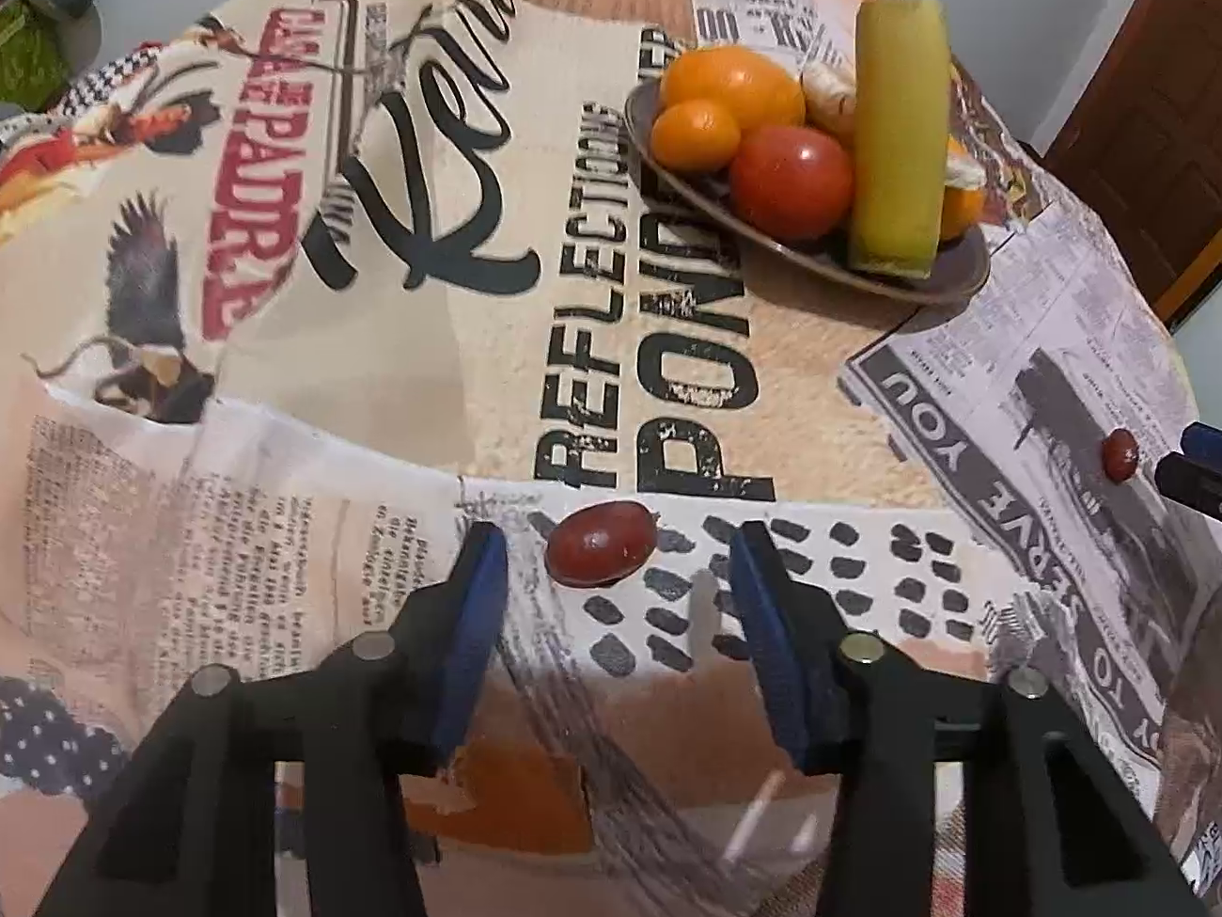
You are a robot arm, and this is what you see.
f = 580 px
Query: Is the dark red date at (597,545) on the right-hand or left-hand side of the dark brown plate at (962,268) in this picture?
Result: left
Query: compared to the dark brown plate at (962,268), is the dark red date closer to or farther from the camera?
Result: closer
Query: On the screen, which way vertically is the dark red date from the dark brown plate at (962,268)? Up or down?
Result: down
Query: From what you can see, is the dark red date narrow enough to fit between fingers opened to 3cm? True or false?
Result: true
